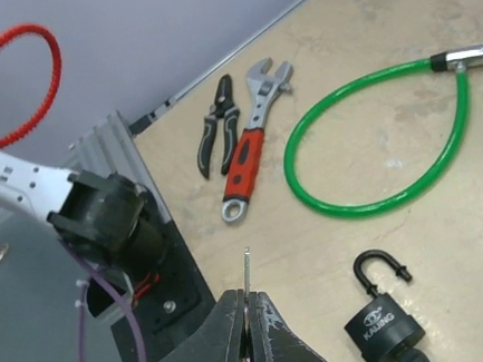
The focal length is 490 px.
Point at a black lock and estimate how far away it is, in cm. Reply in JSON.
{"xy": [385, 332], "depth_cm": 41.8}
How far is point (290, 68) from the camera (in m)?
0.653
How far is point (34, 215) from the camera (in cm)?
48.5
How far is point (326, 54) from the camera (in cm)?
65.0
